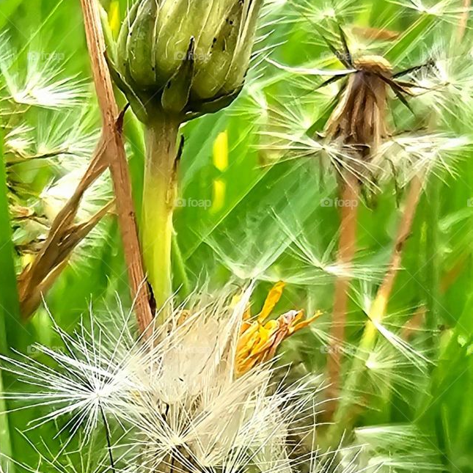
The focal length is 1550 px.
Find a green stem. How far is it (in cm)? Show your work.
Location: (158, 204)
Edge pixels: (157, 308), (160, 118)
Size in the image = √((160 - 157)² + (308 - 118)²) = 190 px
Physical size ≈ 1.5 cm
Depth = focal length × physical size / size in the image = 1550 × 1.5 / 190 = 12.2 cm
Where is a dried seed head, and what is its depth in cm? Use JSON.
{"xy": [363, 107], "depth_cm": 14.9}
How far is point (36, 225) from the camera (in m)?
0.15
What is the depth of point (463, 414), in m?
0.16
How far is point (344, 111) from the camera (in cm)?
14.9
